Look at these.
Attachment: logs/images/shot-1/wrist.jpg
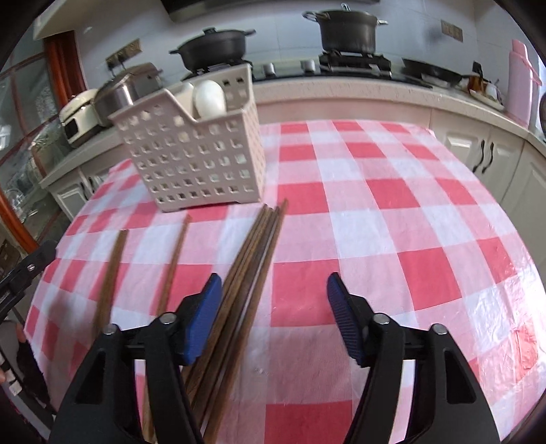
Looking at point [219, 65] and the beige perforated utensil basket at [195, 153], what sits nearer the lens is the beige perforated utensil basket at [195, 153].
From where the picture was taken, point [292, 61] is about 0.740 m away.
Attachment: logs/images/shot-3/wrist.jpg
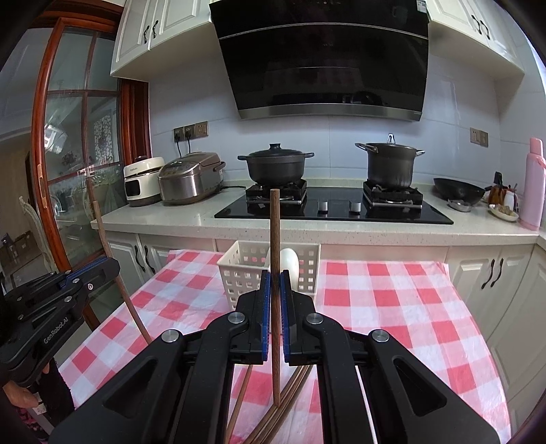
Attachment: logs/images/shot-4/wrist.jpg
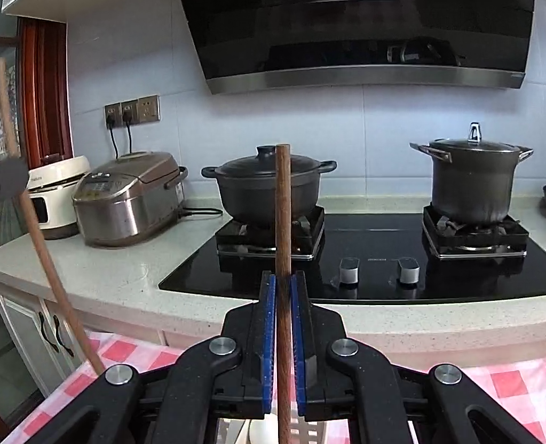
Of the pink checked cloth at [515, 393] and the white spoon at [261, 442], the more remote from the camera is the pink checked cloth.
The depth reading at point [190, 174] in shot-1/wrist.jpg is 0.214 m.
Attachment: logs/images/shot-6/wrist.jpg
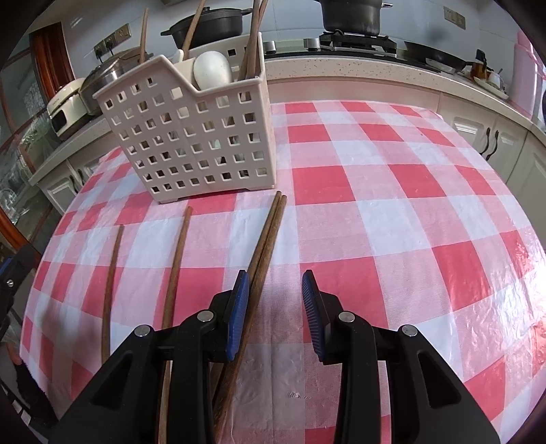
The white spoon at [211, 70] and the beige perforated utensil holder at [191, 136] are 0.070 m apart.
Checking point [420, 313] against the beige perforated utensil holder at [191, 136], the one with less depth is point [420, 313].
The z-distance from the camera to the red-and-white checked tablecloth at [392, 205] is 0.173 m.
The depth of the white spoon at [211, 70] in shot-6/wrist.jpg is 0.150 m.
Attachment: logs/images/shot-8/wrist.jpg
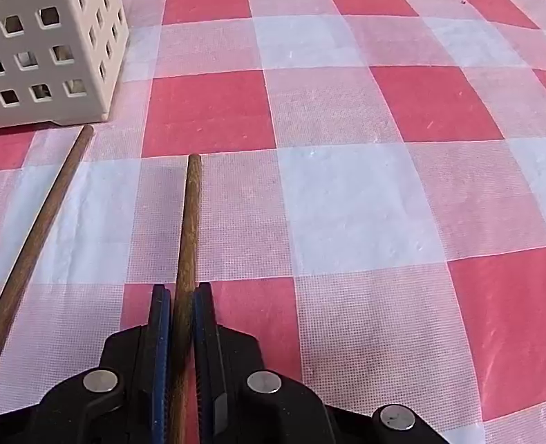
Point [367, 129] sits 0.183 m from the camera.
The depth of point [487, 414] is 0.114 m.
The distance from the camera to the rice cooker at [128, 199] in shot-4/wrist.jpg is 0.773 m.
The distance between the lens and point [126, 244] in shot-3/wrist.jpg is 0.789 m.
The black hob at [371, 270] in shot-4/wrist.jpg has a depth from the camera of 0.592 m.
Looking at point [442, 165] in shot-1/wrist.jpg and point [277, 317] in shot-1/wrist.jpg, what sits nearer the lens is point [277, 317] in shot-1/wrist.jpg.
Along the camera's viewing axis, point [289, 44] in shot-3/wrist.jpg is 0.627 m out.
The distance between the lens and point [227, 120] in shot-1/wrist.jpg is 0.169 m.
